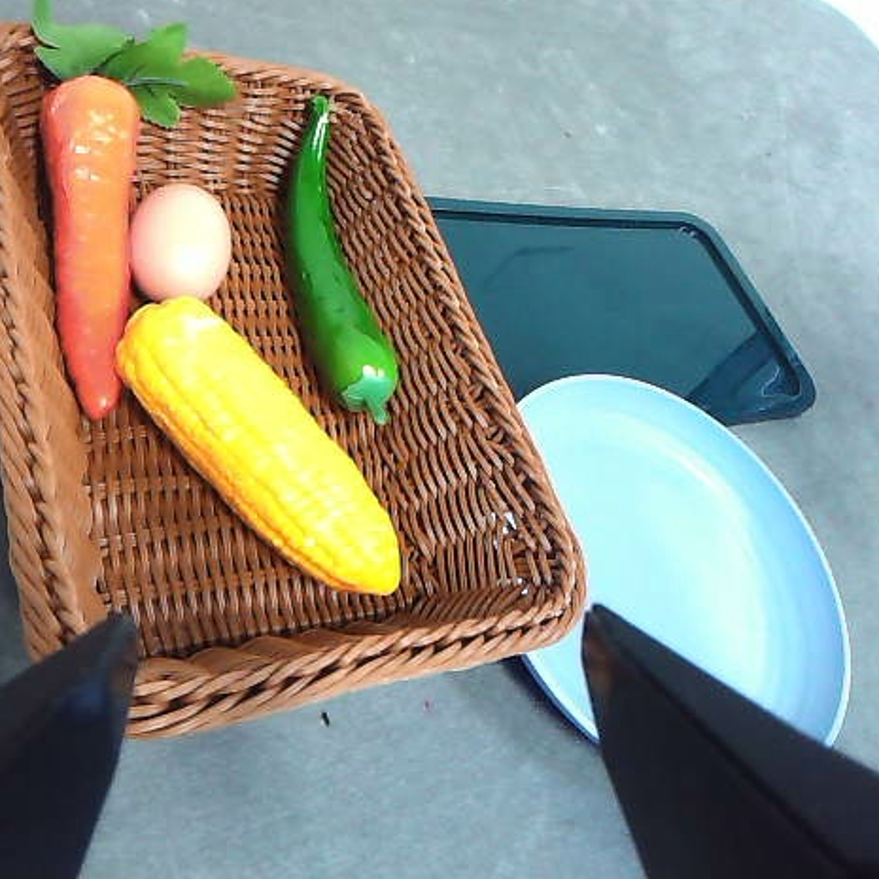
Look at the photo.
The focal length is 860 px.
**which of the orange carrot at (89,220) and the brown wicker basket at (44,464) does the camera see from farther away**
the orange carrot

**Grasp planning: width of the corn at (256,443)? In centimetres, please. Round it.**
Close to 4 centimetres.

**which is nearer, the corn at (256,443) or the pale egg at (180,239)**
The corn is nearer.

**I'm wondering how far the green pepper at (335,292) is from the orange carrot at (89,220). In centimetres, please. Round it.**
That's roughly 11 centimetres.

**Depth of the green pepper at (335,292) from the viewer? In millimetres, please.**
That's 386 millimetres.

